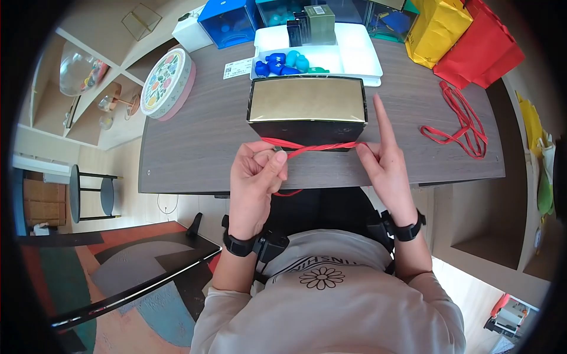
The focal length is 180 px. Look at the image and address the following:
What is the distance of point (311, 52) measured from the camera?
302mm

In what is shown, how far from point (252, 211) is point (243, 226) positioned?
23 millimetres

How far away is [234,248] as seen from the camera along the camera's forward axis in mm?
240

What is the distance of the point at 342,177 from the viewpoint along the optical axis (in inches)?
11.91

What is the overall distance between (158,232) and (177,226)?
146 mm

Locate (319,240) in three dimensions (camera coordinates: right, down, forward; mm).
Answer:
(58, 120, 346)

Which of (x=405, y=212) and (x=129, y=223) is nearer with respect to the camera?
(x=405, y=212)

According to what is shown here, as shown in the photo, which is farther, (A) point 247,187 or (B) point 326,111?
(A) point 247,187

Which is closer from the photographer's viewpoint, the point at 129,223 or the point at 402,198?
the point at 402,198

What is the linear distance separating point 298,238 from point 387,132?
262mm

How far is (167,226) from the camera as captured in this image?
943 millimetres

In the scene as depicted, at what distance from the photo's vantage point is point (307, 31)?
28.7cm

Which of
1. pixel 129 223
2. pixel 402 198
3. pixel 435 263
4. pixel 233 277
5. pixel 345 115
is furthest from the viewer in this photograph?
pixel 129 223

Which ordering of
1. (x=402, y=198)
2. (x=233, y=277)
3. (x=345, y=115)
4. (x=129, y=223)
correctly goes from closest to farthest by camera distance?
(x=345, y=115) < (x=402, y=198) < (x=233, y=277) < (x=129, y=223)

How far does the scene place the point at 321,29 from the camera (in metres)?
0.268

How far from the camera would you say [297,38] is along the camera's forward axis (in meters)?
0.285

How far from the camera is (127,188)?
1.182 meters

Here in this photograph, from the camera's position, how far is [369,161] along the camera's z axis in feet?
0.752

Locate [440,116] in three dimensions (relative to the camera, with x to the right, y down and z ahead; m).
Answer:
(0.333, -0.142, 0.281)

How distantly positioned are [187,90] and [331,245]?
0.484 meters

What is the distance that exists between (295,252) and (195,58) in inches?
23.42

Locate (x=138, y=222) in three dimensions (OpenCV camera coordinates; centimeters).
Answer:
(-123.8, 34.3, 106.9)

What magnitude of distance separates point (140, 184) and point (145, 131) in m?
0.153
